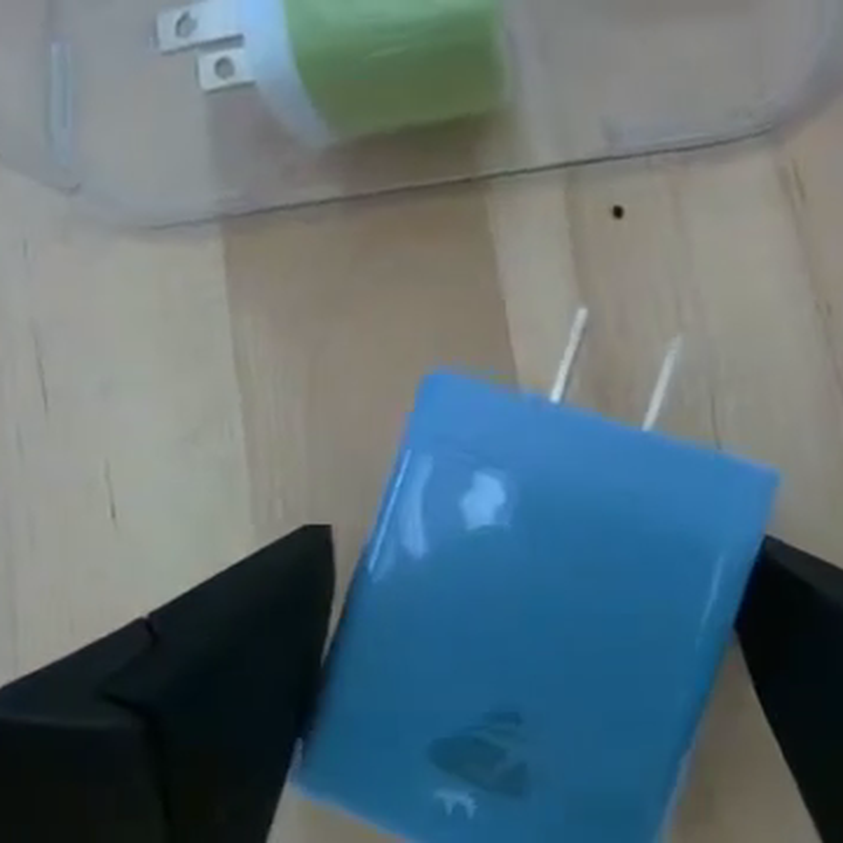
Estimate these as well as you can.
From the camera's view, the hand is located, with respect to the green plug at (382, 55), on the right.
Carrying the green plug at (382, 55) to the small blue plug block at (521, 612) means a horizontal move to the right in the frame.
Sliding the green plug at (382, 55) over to the small blue plug block at (521, 612) would move it in the image in this vertical direction: down.
